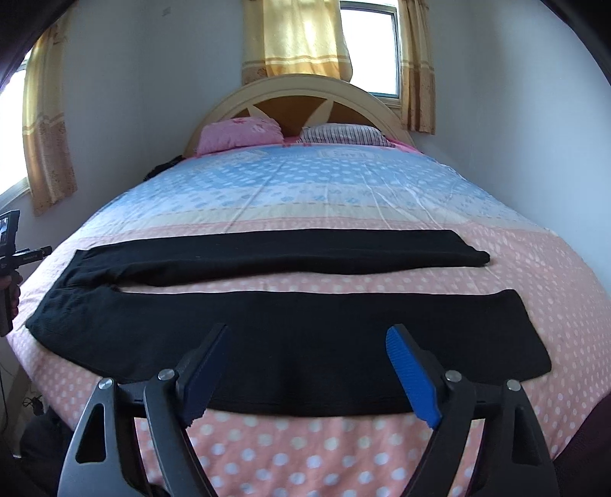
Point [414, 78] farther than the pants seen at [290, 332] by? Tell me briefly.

About 1.032m.

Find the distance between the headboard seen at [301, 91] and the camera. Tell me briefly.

The camera is 1.414m from the headboard seen at [301, 91].

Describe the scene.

A pair of black pants lies flat across a bed with a pink and blue patterned cover. Two pillows rest against a rounded headboard, and yellowish curtains hang at the windows. Gripper jaws reach in from the bottom, and part of another device shows at the left edge.

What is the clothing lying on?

It is lying on a bed with a pink and blue polka-dot cover.

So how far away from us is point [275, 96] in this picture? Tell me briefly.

Looks like 1.447m.

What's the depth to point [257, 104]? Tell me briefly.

Estimated at 1.484m.

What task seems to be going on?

Probably folding black pants

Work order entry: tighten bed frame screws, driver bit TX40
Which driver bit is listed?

TX40

